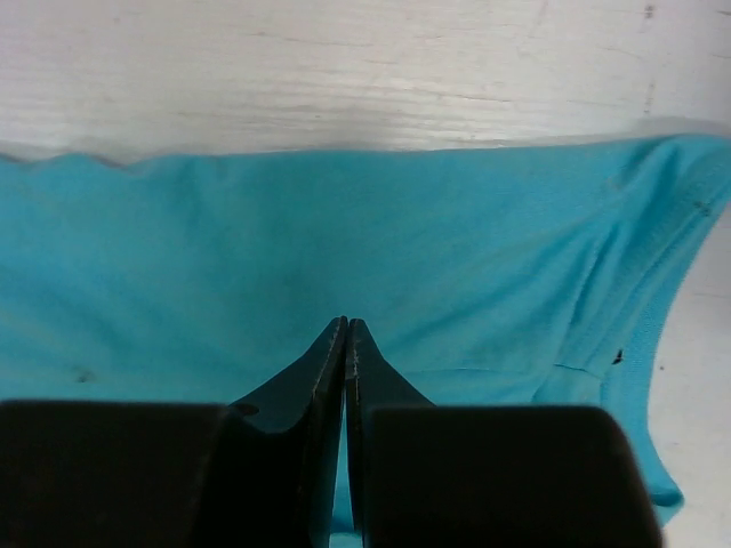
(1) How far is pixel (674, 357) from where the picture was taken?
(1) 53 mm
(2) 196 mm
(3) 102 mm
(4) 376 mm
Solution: (2)
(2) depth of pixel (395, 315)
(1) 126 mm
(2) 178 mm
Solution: (2)
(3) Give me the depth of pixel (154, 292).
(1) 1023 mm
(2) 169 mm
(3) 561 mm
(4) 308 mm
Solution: (2)
